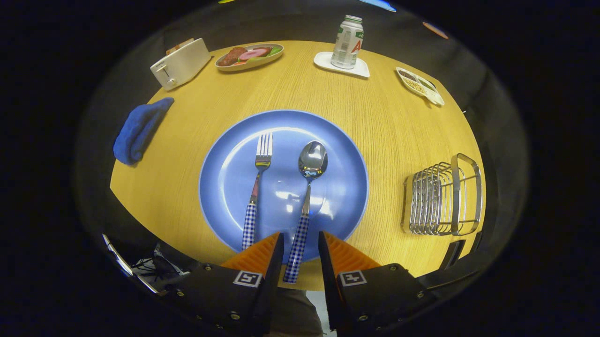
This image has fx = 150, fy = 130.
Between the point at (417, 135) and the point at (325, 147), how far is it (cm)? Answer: 18.9 cm
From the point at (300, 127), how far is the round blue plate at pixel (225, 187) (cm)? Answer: 13.6 cm
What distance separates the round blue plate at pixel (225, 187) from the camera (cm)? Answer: 17.5 cm
